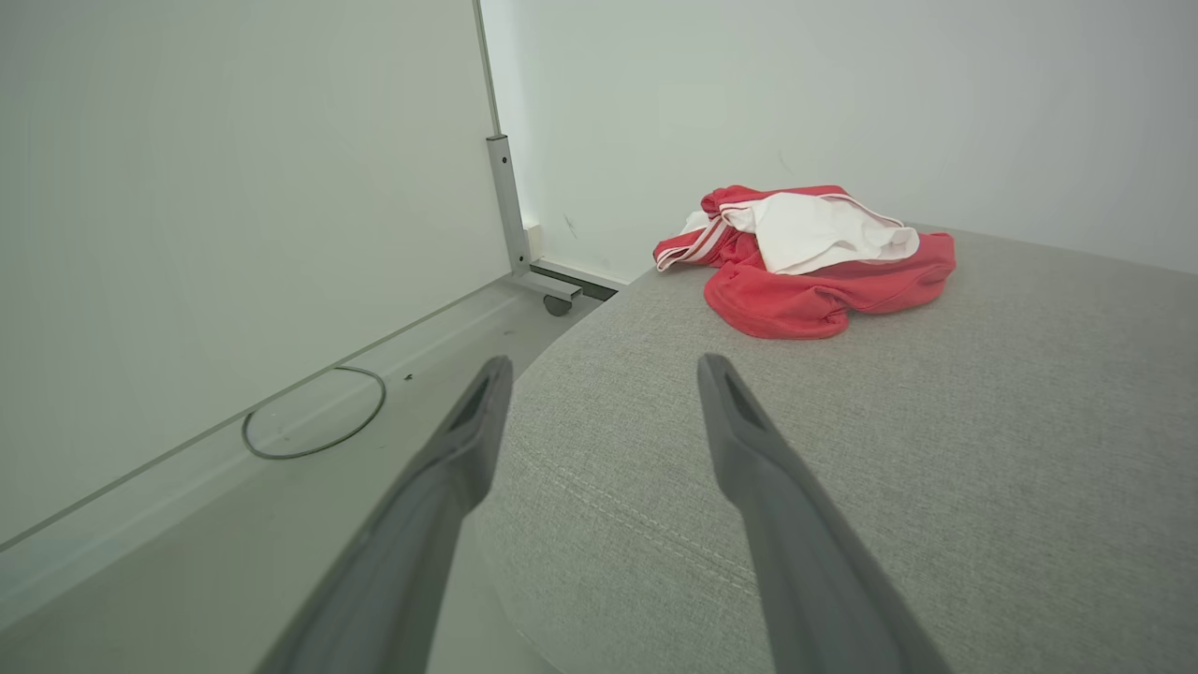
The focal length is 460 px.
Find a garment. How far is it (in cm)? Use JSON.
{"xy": [817, 230], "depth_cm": 34.7}
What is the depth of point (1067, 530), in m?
0.198
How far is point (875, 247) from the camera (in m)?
0.338
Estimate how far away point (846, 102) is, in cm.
62.2
